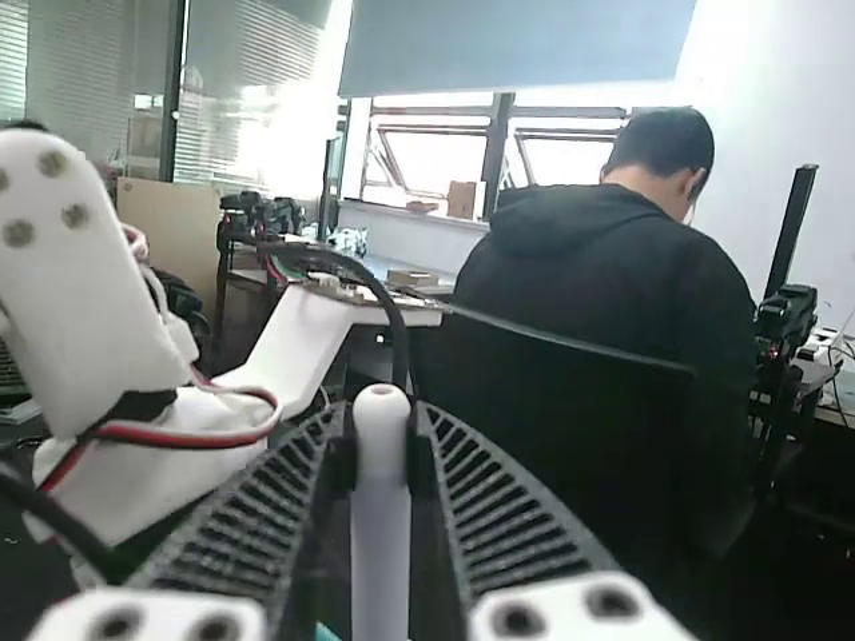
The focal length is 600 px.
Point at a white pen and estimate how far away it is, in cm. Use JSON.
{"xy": [380, 506], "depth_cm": 13.0}
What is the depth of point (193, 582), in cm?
7.9
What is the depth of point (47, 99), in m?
2.49
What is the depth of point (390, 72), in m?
2.62
